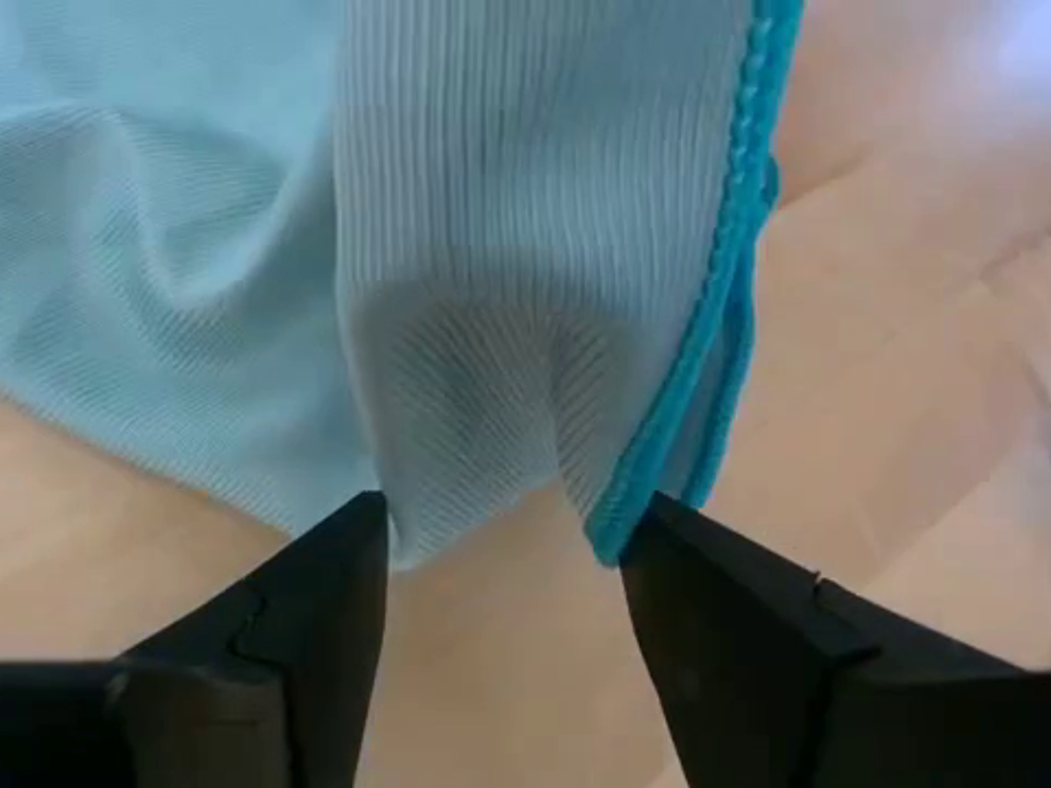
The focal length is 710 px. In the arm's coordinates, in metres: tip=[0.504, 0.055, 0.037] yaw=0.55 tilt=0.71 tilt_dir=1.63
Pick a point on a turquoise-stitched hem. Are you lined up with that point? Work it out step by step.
Turquoise-stitched hem: at (752, 178)
Going straight down, the gripper lands at: (463, 529)
Offset right in the picture ≈ 0.007 m
Offset up in the picture ≈ 0.033 m
Picture right, in the arm's axes = (cos(yaw), sin(yaw)) = (cos(0.55), sin(0.55)) = (0.853, 0.523)
Picture up, in the arm's axes = (-sin(yaw), cos(yaw)) = (-0.523, 0.853)
Move = offset right × picture right + offset up × picture up = 0.007 × (0.853, 0.523) + 0.033 × (-0.523, 0.853) = (-0.011, 0.032) m
New position = tip + move = (0.504, 0.055) + (-0.011, 0.032) = (0.493, 0.087) m
Distance to move = √((-0.011)² + 0.032²) = 0.034 m
Lined up (within 0.02 m)? 0.034 ≥ 0.02, so no
